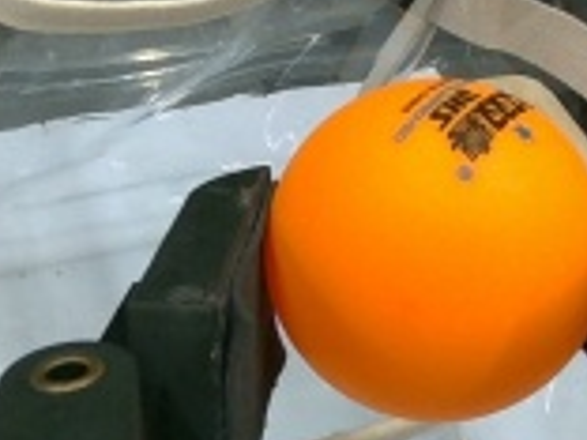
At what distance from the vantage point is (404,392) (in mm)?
75

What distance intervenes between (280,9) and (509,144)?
0.598 ft

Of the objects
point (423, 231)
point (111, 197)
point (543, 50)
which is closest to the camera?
point (423, 231)

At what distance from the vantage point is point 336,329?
74 mm

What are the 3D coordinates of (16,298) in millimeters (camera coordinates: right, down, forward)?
(-123, 35, 380)

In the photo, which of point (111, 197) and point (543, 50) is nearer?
point (543, 50)

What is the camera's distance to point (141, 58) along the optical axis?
0.257 meters

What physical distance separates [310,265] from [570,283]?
2.4cm

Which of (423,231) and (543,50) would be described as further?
(543,50)

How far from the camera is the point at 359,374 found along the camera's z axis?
7.6 centimetres

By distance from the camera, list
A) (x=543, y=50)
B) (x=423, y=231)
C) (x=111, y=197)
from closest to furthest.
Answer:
(x=423, y=231) < (x=543, y=50) < (x=111, y=197)

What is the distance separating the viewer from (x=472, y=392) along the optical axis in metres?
0.075

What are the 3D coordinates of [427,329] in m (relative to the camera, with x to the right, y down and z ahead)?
(0.012, 0.009, 0.070)

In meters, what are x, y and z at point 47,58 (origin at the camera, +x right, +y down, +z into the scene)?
(-0.071, -0.047, 0.243)

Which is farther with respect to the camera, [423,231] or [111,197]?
[111,197]

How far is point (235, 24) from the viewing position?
0.243 metres

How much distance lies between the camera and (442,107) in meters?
0.073

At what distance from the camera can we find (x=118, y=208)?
0.417 m

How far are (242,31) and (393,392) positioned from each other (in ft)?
0.623

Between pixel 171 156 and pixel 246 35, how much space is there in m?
0.197

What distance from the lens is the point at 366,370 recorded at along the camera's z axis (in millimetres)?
75
